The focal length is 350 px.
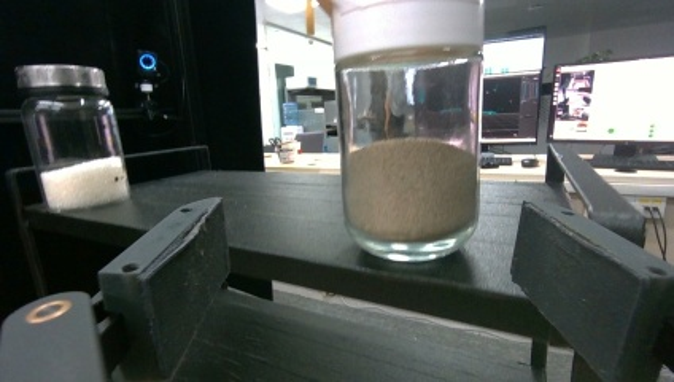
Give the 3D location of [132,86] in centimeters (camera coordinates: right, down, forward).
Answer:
(-75.5, -38.6, 127.3)

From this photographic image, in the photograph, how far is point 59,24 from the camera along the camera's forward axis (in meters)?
1.056

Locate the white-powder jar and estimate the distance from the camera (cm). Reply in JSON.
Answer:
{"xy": [75, 139], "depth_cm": 23.3}

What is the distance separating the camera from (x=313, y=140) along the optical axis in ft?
12.464

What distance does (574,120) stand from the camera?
1540mm

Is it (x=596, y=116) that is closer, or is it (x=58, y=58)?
(x=58, y=58)

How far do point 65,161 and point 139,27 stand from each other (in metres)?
1.311

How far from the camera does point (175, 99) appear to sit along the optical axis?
1.341m

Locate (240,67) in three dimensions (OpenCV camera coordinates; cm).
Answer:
(-38.3, -49.3, 138.2)

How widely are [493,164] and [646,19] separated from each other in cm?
384.9

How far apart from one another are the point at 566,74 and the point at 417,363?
172.4 cm

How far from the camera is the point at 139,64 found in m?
1.241

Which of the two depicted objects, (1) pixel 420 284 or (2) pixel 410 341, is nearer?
(1) pixel 420 284

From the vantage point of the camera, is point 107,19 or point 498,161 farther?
point 498,161

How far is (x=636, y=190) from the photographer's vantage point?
1073 mm

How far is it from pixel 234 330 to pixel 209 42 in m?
1.314

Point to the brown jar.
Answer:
[409, 167]

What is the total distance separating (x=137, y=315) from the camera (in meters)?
0.062

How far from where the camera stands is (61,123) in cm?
22.7
